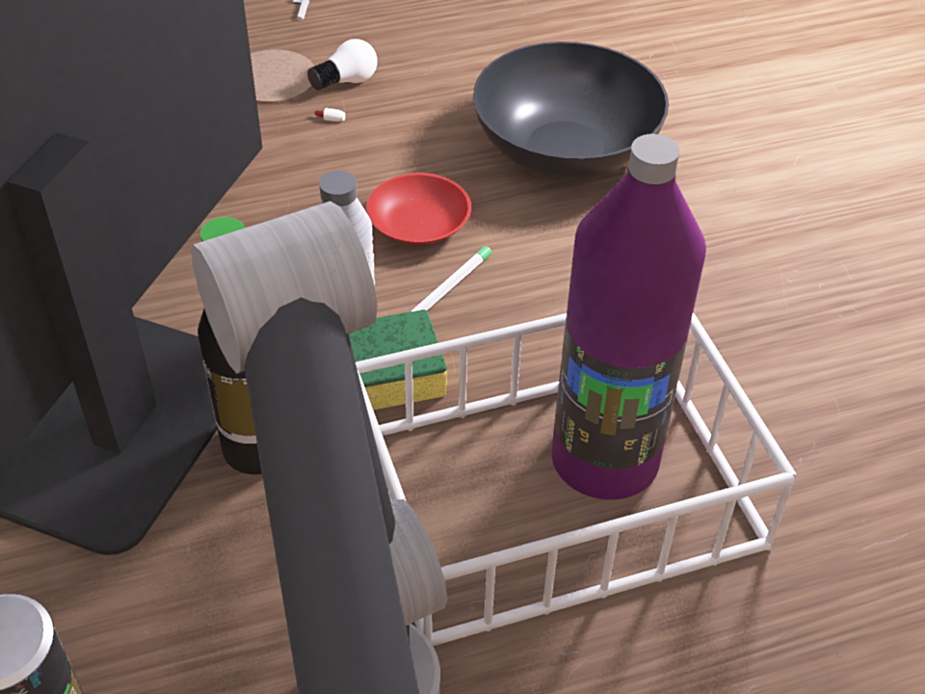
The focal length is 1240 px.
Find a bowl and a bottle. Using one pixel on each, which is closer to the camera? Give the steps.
Bowl: pixel (418, 208), depth ~ 119.5 cm
Bottle: pixel (626, 327), depth ~ 82.7 cm
Comparison: 82.7 < 119.5
Closer to the camera: bottle
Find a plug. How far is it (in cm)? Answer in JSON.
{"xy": [331, 115], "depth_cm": 128.5}
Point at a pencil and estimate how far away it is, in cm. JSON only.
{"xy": [454, 279], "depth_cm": 112.2}
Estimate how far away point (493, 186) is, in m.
1.226
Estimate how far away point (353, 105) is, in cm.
131.3
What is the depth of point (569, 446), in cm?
94.6
